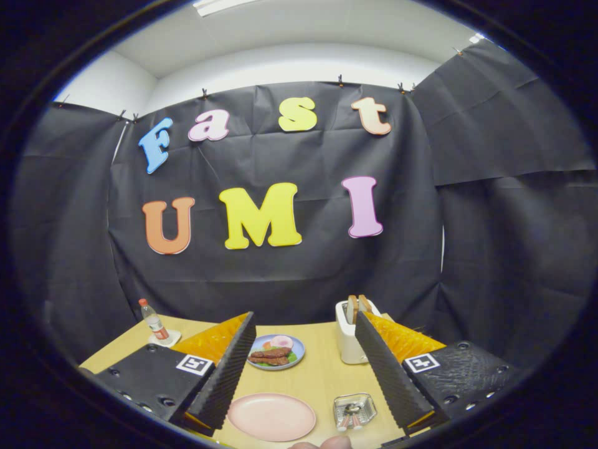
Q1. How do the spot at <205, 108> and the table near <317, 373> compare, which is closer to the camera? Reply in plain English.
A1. The table near <317, 373>, I think.

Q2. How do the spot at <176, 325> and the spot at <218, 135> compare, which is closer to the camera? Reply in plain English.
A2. The spot at <176, 325>, I think.

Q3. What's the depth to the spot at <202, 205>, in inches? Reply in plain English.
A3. I'd estimate 33.7 inches.

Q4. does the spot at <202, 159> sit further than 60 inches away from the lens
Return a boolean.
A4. False

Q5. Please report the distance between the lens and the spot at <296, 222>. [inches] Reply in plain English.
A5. That's 33.9 inches.

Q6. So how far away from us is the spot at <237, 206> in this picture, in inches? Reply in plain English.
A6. Close to 33.9 inches.

